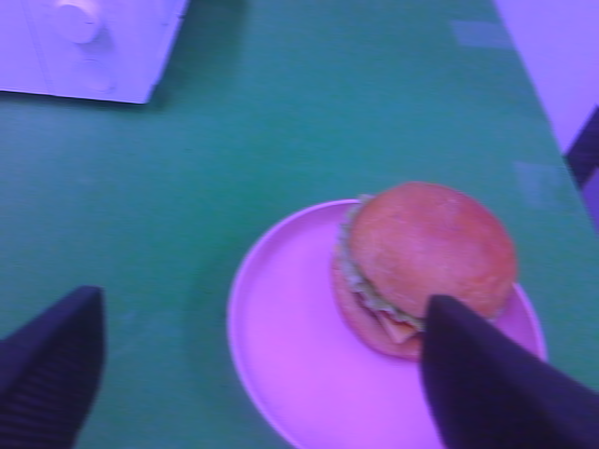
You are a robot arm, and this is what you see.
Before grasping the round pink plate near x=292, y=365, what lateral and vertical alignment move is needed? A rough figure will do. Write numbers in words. Two centimetres to the right and seventeen centimetres down.
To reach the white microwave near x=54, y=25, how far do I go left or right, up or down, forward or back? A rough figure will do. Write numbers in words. Seventeen centimetres to the left, four centimetres up and thirty-six centimetres forward.
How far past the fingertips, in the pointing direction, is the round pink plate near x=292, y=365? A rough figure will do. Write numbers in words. Twenty centimetres.
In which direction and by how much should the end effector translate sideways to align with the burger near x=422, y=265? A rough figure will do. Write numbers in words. Nine centimetres to the right.
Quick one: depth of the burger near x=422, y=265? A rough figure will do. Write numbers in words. Thirty-one centimetres.
